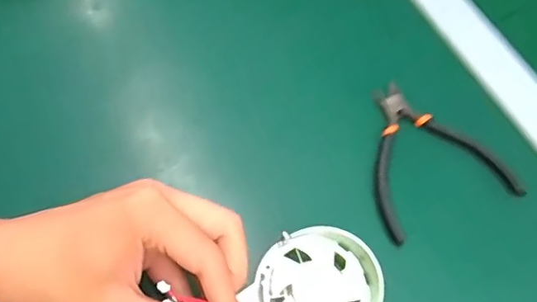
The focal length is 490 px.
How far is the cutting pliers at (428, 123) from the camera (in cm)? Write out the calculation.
Edge pixels: (374, 98), (525, 193)
Real size parallel to the image plane ≈ 13.0 cm
Apparent size = sqrt((525 - 374)^2 + (193 - 98)^2) = 178 px
Distance from the camera = focal length * real size / apparent size = 490 * 13.0 / 178 = 35.8 cm
